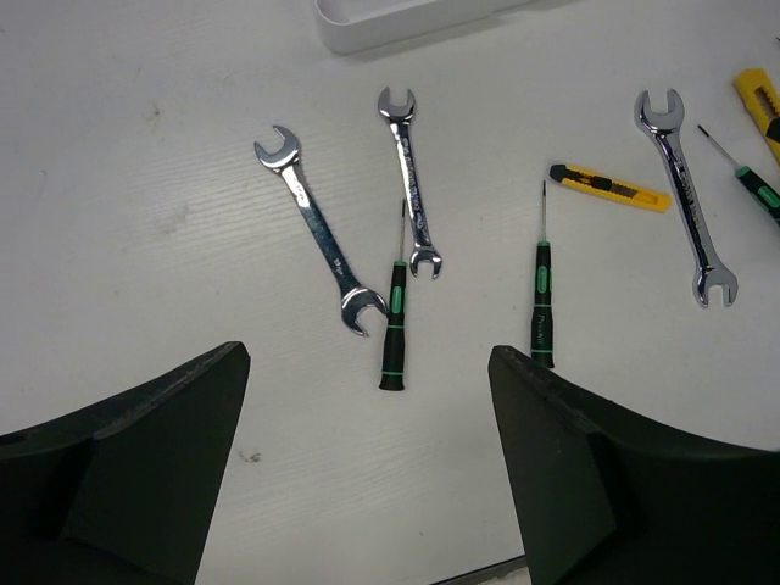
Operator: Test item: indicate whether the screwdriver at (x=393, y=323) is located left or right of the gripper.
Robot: Right.
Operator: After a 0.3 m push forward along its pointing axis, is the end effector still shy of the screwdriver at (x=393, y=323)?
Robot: No.
